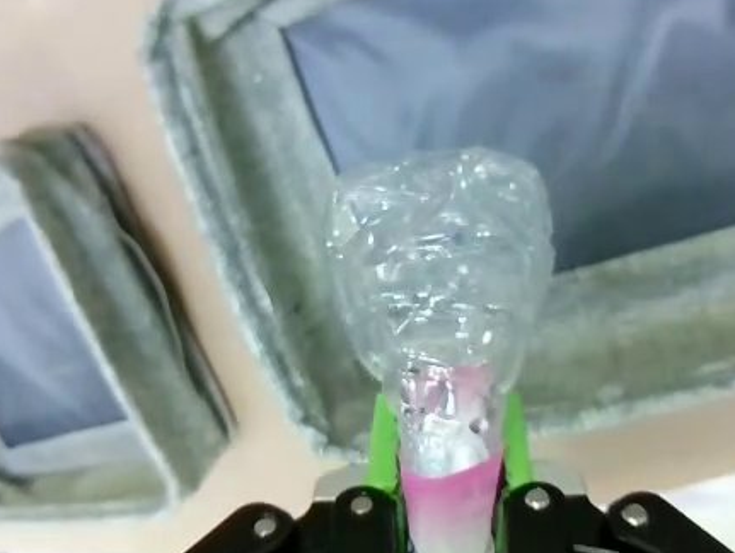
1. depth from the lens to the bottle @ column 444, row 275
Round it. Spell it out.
five inches
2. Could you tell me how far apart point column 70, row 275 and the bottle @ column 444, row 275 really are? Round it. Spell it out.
nine inches
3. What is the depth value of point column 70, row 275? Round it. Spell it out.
eleven inches
